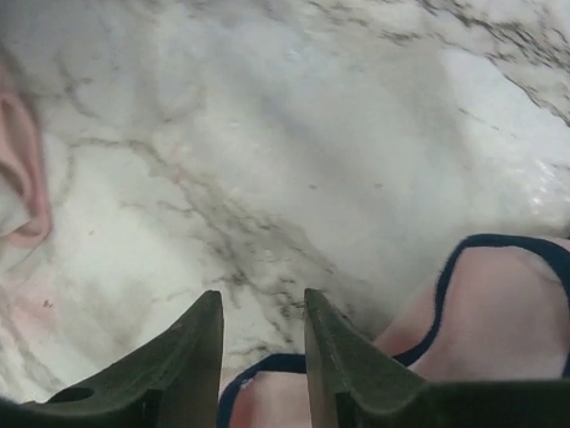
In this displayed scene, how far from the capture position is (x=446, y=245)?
17.1 cm

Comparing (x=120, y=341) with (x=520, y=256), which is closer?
(x=520, y=256)

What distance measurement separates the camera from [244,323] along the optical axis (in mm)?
197

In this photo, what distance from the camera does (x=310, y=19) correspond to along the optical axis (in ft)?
0.573

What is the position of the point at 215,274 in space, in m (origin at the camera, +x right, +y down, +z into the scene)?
(-0.029, 0.025, 0.198)

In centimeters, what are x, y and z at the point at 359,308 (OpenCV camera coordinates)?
(2.9, 3.6, 18.3)

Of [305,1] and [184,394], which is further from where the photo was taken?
[305,1]

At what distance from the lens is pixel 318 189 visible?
0.181m

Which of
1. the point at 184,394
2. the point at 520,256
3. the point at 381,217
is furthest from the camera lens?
the point at 381,217

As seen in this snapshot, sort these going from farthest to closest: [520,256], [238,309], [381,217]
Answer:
[238,309] → [381,217] → [520,256]

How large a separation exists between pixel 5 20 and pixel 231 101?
0.111 m

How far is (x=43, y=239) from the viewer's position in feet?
0.719

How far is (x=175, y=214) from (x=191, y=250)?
17mm

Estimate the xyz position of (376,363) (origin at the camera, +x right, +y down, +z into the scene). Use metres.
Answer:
(0.017, 0.027, 0.087)

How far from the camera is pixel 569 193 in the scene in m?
0.159

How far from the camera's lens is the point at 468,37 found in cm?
16.1

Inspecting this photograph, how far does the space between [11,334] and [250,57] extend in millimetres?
177

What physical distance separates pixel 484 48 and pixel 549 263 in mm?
73

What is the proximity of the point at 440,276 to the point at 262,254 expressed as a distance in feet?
0.222

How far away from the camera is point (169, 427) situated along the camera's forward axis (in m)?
0.073

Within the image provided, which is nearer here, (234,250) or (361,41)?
(361,41)

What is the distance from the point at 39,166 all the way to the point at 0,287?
0.066 metres

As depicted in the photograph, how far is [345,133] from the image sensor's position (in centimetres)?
17.6
